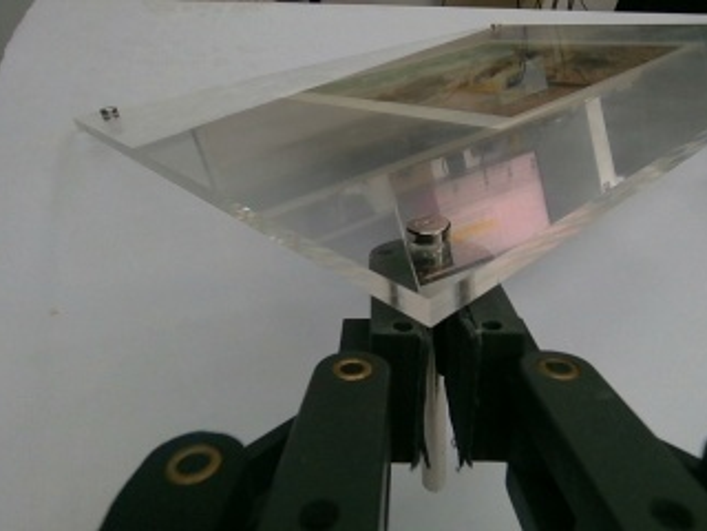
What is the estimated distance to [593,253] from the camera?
0.221 metres

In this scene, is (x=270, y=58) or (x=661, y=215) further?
(x=270, y=58)

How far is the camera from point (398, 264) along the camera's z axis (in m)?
0.091

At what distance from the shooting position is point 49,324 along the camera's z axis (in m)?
0.168

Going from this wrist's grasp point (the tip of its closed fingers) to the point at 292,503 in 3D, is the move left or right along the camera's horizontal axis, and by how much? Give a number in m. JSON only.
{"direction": "left", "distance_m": 0.022}

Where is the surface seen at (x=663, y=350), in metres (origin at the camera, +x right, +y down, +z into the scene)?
(0.124, 0.034, 0.184)

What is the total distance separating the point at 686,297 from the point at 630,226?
1.87 inches

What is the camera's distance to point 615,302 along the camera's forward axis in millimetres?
200

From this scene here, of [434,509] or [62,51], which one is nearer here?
[434,509]

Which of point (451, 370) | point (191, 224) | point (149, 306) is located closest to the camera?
point (451, 370)

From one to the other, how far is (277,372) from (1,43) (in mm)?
1349

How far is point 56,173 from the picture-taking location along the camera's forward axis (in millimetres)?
224

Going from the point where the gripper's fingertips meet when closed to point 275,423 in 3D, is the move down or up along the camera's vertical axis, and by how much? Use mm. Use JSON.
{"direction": "down", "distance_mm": 43}

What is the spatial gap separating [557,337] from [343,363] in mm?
138

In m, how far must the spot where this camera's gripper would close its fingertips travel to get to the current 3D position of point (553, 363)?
0.043

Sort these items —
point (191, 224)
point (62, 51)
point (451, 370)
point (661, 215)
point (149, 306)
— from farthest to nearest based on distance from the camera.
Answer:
point (62, 51) → point (661, 215) → point (191, 224) → point (149, 306) → point (451, 370)

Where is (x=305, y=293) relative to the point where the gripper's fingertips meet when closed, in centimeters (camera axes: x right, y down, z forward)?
(-3.4, 0.4, 7.6)

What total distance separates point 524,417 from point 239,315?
12.6 centimetres

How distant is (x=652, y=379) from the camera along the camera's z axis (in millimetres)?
174

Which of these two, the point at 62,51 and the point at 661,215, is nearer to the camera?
the point at 661,215

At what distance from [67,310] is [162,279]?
0.033 metres

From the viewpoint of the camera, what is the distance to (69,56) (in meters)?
0.301

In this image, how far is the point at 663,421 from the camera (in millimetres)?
162

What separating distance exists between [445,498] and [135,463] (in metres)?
0.089

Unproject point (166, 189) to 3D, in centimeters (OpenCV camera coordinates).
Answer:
(-8.5, -3.5, 22.3)

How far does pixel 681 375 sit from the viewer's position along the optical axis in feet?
0.581

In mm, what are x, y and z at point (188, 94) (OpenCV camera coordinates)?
(-96, -101, 284)
